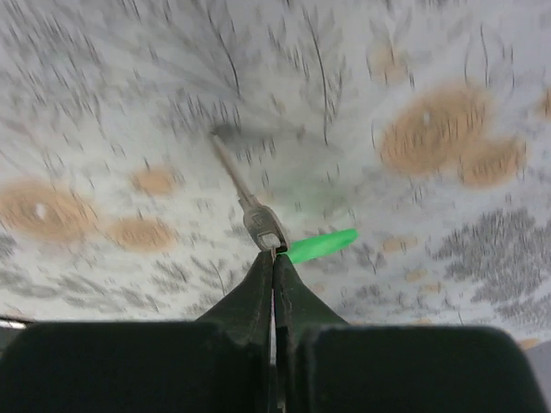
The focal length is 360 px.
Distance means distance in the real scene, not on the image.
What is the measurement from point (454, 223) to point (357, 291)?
8.1 cm

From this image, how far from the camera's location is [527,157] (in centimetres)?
16.9

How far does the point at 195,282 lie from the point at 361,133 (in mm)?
131

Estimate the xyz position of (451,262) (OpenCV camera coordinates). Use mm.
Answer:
(115, 37, 236)

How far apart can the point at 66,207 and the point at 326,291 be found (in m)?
0.163

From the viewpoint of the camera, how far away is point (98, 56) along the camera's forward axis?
0.112 metres

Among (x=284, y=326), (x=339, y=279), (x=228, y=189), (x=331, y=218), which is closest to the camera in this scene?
(x=284, y=326)

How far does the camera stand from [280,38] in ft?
0.377

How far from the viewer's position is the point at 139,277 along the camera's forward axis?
0.204m

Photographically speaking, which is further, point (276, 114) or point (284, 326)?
point (276, 114)

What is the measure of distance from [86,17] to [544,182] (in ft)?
0.696

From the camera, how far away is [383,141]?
151 millimetres

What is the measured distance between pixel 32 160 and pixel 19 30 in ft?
0.167

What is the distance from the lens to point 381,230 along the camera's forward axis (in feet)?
0.650

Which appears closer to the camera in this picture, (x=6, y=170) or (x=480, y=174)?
(x=6, y=170)

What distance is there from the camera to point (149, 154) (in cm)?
14.2

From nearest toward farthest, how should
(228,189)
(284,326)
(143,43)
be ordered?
(284,326), (143,43), (228,189)

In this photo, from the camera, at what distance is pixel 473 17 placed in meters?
0.117

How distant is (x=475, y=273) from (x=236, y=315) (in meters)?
0.227

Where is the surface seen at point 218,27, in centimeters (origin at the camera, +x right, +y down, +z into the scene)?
(-1.7, -5.4, 11.0)

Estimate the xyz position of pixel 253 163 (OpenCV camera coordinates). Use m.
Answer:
(-0.009, -0.018, 0.152)

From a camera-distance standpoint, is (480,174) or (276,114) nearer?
(276,114)

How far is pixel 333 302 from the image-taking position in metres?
0.257
